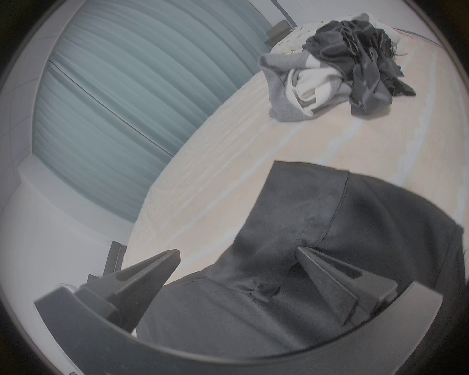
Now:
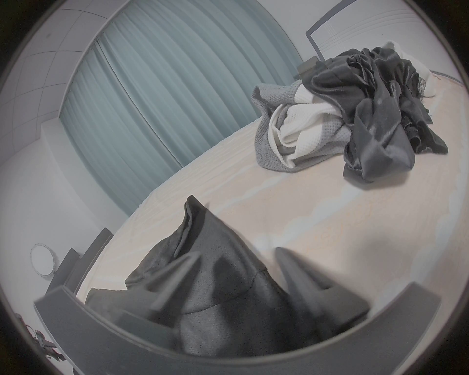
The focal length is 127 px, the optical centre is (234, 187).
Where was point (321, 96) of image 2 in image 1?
[327, 63]
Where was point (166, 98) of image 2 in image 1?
[139, 91]
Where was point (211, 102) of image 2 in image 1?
[186, 83]
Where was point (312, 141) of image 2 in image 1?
[325, 94]
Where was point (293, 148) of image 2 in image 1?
[310, 101]
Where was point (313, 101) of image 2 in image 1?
[320, 66]
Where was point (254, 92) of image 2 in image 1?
[261, 61]
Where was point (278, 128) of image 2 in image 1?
[295, 87]
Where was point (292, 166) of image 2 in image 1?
[311, 115]
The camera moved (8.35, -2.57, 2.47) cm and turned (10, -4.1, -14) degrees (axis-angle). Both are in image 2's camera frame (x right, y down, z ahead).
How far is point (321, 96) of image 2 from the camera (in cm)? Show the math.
In image 1: (327, 63)
Lens distortion: too large to triangulate
Depth ≈ 8.7 cm
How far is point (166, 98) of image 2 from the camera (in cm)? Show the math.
In image 1: (139, 91)
Lens distortion: too large to triangulate
Depth ≈ 104.1 cm
